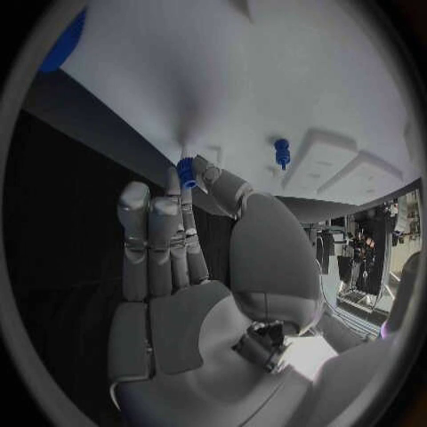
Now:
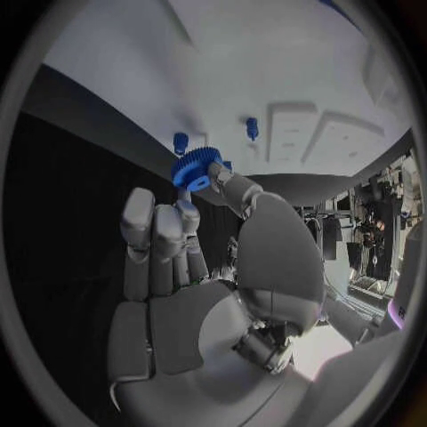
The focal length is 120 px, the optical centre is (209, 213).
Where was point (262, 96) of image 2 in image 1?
[306, 119]
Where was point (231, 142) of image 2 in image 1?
[249, 163]
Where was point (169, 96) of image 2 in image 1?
[180, 92]
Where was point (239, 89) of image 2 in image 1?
[282, 103]
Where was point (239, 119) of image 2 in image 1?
[269, 139]
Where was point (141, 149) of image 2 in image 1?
[137, 156]
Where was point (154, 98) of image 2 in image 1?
[157, 92]
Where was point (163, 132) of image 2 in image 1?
[165, 142]
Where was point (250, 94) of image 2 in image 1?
[293, 113]
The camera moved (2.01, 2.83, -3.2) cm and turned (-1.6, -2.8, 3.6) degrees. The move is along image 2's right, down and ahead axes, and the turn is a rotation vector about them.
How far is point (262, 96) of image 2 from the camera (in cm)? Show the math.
Match in image 1: (306, 119)
Lens distortion: too large to triangulate
Depth ≈ 8.8 cm
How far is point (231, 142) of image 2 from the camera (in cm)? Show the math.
Match in image 1: (249, 163)
Lens distortion: too large to triangulate
Depth ≈ 16.7 cm
